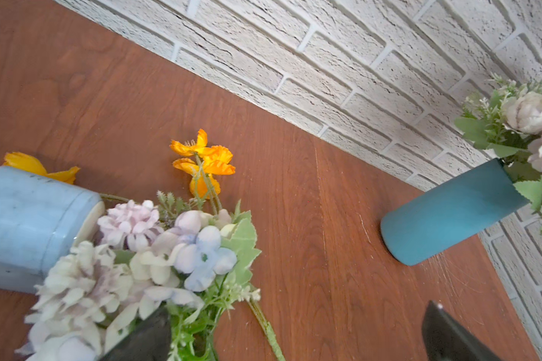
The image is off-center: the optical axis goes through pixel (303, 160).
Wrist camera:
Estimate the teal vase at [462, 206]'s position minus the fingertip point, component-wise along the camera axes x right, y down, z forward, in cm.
(24.9, -0.4, 29.1)
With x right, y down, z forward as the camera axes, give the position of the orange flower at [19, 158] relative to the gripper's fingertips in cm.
(-23.4, -6.2, 12.1)
